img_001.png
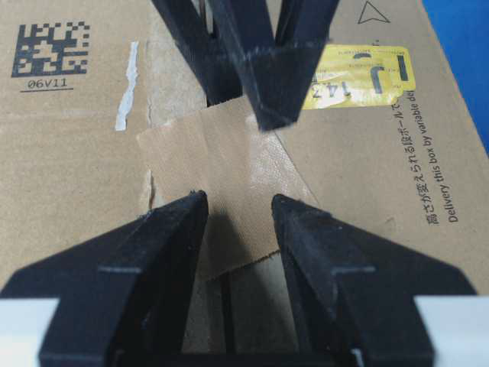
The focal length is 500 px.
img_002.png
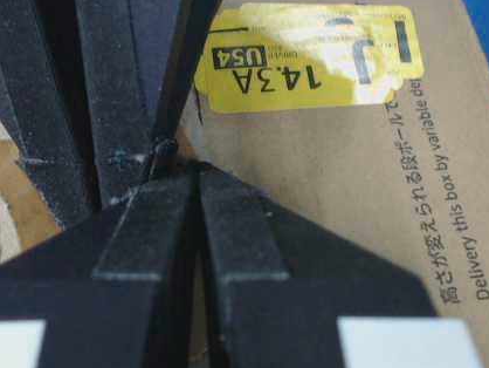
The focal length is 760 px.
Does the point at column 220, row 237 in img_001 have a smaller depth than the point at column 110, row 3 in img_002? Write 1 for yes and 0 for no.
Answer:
0
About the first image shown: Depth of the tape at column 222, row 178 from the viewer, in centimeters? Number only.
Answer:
17.6
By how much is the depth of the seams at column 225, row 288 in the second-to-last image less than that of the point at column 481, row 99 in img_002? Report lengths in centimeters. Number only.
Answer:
3.3
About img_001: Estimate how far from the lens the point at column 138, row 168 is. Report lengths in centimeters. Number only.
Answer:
18.0
